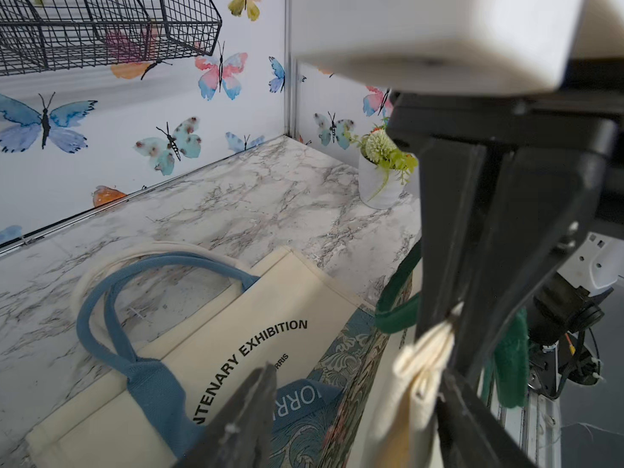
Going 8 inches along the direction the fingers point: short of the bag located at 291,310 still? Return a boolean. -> True
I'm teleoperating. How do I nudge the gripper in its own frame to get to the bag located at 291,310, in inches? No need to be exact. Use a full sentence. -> The fingertips will meet the bag located at 291,310 after a gripper-frame move of 4 inches left, 9 inches down and 10 inches forward.
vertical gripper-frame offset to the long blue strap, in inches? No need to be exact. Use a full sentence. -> In the wrist view, the vertical jog that puts the tool tip in line with the long blue strap is 8 inches down.
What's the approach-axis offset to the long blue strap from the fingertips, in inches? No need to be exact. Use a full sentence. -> The approach depth from the fingertips to the long blue strap is about 6 inches.
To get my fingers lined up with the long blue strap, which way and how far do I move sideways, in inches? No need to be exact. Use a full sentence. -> The lateral shift required before the jaws line up with the long blue strap is 9 inches left.
